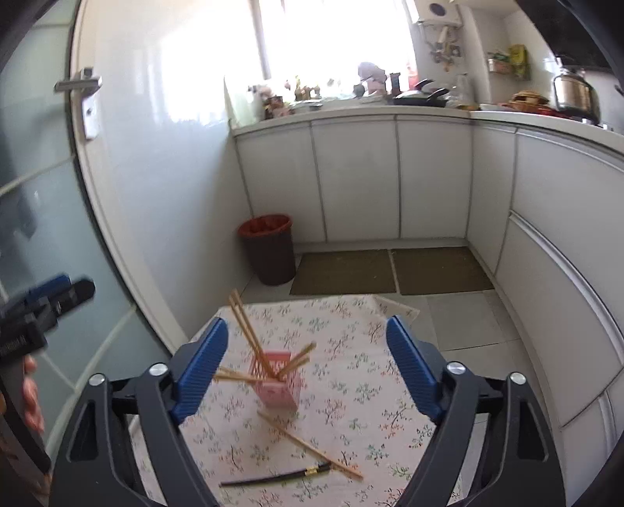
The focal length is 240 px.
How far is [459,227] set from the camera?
3.724 ft

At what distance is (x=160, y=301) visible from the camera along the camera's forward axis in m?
0.529

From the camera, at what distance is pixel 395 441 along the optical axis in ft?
1.000

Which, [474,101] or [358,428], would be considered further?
[474,101]

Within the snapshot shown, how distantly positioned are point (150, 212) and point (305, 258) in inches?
35.85

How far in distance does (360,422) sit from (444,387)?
1.274ft

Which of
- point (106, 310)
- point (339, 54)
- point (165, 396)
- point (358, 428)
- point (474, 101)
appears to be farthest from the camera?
point (339, 54)

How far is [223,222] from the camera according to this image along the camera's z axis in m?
1.043

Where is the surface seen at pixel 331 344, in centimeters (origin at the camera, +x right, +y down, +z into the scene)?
(5.5, 19.8, 52.7)

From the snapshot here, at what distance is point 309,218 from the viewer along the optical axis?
50.61 inches

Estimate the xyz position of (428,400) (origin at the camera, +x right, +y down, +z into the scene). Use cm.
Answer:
(4.1, 4.8, 6.4)

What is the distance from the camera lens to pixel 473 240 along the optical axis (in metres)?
1.057

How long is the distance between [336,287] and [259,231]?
0.495m

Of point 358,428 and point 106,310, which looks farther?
point 106,310

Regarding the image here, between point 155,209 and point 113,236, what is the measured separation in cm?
28.3

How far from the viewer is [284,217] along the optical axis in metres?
1.199

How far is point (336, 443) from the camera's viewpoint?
32.6cm

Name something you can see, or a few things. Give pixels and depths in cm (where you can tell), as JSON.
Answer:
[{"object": "black chopstick", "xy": [273, 478]}, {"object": "loose wooden chopstick", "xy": [308, 445], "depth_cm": 32.6}]
